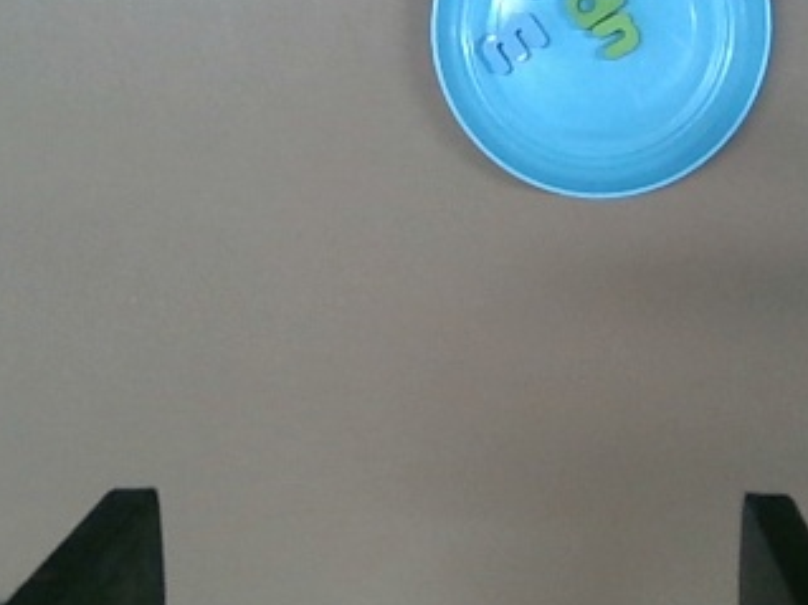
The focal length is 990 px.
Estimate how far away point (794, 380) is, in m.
0.639
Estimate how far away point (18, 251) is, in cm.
62.6
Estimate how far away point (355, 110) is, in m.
0.611
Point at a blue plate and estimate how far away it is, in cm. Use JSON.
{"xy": [669, 105], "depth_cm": 60.0}
